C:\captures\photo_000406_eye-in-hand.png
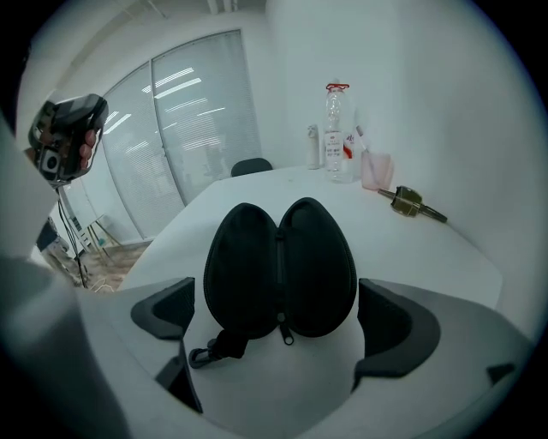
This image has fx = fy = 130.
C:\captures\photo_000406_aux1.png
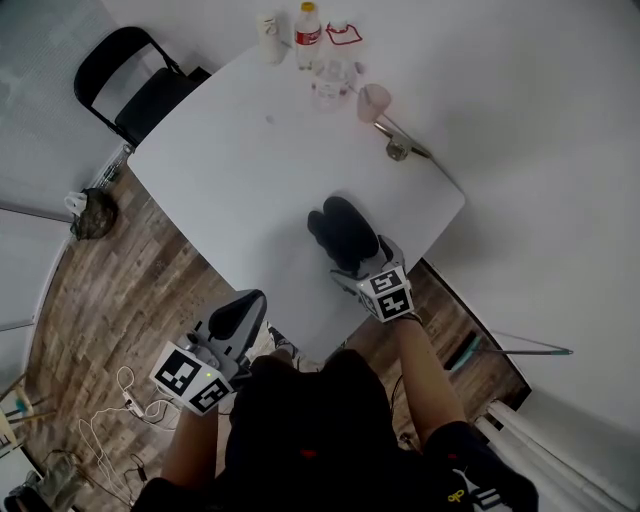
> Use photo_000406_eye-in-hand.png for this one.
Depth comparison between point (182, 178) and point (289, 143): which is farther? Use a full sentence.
Between point (182, 178) and point (289, 143), the greater distance from the camera belongs to point (182, 178).
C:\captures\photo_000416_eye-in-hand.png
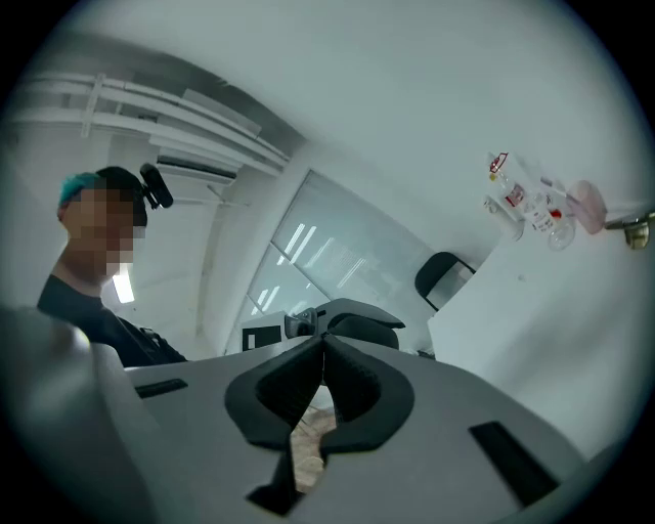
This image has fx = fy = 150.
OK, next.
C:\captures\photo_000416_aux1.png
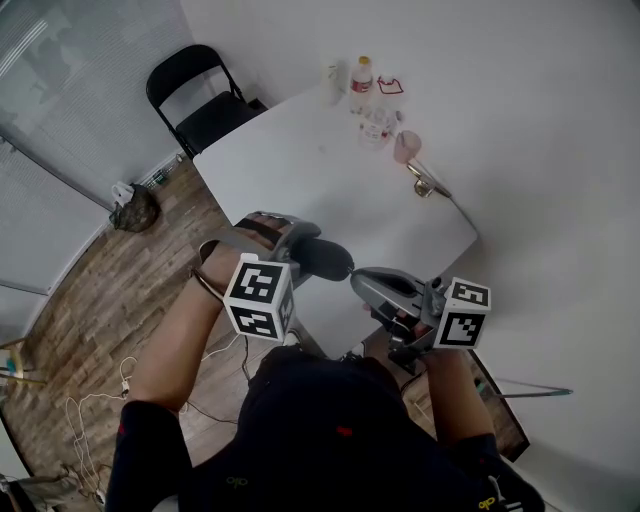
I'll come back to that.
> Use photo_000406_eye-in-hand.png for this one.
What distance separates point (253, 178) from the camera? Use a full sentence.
Seen from the camera, point (253, 178) lies at a depth of 584 mm.
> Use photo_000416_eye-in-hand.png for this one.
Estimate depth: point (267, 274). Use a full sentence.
The camera sees point (267, 274) at a depth of 2214 mm.
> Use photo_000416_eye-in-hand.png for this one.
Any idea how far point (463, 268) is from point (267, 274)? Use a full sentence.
The distance of point (463, 268) from point (267, 274) is about 2381 mm.
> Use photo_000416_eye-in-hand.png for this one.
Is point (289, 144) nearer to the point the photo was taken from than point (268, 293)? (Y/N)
Y
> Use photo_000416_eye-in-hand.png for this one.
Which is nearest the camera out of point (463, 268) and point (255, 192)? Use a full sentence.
Of point (255, 192) and point (463, 268), the one nearer the lens is point (463, 268).
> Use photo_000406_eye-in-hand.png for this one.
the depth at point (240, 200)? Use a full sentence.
Seen from the camera, point (240, 200) lies at a depth of 369 mm.
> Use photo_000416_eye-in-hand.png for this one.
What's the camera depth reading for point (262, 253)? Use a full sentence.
The distance from the camera to point (262, 253) comes out to 2181 mm.
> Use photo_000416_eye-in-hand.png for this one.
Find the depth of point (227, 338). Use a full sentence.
Point (227, 338) sits 2974 mm from the camera.
